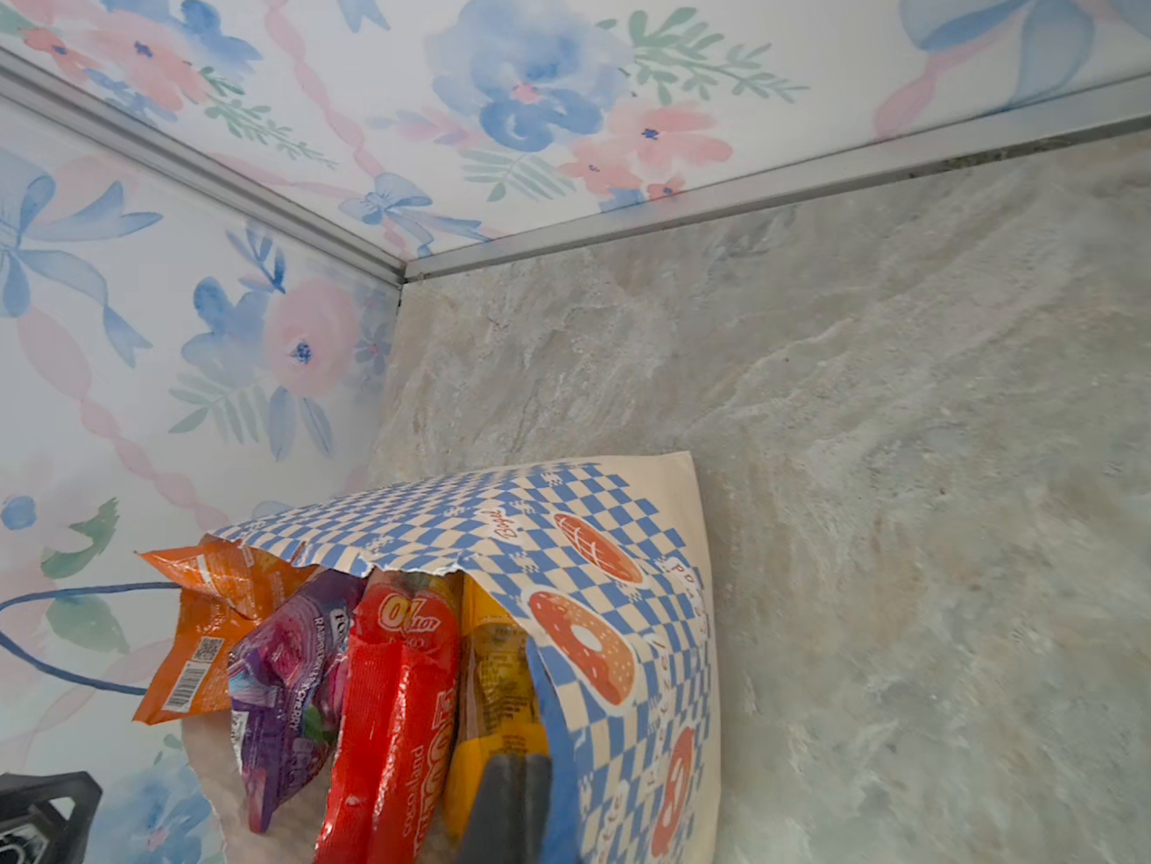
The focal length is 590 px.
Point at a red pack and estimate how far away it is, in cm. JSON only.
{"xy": [405, 633], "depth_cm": 22.0}
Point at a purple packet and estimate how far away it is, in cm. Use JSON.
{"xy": [282, 662], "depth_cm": 25.2}
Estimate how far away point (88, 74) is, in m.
0.539
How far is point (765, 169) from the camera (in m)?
0.462
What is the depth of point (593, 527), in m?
0.252
